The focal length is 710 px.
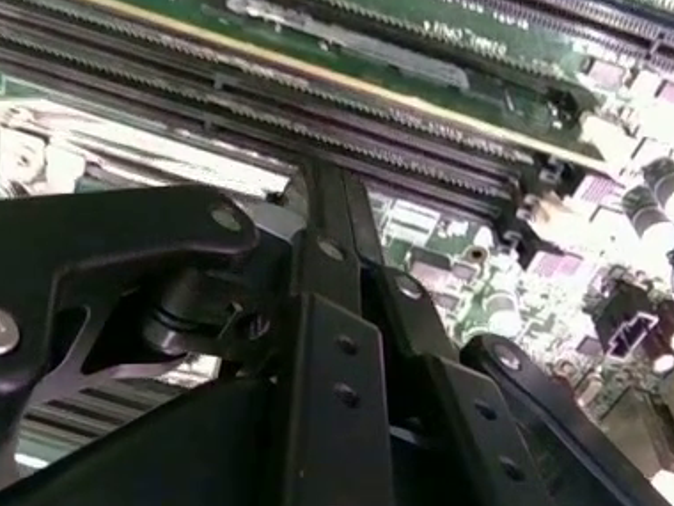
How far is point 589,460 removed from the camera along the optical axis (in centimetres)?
10.4

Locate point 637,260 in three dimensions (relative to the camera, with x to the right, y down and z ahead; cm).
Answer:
(7.4, 0.2, 18.0)

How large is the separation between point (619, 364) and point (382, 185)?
0.288 feet

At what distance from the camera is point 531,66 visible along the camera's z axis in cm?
15.3

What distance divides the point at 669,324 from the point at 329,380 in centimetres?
12.8

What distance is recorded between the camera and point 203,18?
0.121 meters

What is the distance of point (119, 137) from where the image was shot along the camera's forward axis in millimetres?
164

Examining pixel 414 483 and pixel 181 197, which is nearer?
pixel 414 483

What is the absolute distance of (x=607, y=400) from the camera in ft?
0.678

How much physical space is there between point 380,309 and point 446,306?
7.5cm

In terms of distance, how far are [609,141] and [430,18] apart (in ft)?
0.143

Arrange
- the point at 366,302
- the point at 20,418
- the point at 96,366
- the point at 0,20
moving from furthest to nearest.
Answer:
the point at 0,20 > the point at 366,302 > the point at 96,366 > the point at 20,418

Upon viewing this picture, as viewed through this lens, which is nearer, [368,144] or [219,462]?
[219,462]

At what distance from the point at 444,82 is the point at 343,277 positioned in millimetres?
45

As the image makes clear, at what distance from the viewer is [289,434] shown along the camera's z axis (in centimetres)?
7.3

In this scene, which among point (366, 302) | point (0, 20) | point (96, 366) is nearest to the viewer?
point (96, 366)

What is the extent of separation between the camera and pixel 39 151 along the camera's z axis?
0.162 metres

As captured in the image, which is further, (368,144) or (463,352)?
(368,144)

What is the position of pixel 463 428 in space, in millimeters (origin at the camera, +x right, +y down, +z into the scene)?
(15, 21, 87)

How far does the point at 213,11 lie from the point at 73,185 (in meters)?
0.066

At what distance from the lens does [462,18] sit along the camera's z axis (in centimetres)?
14.7

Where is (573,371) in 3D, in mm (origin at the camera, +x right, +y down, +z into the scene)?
(65, 33, 200)

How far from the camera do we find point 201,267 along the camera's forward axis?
0.104 m
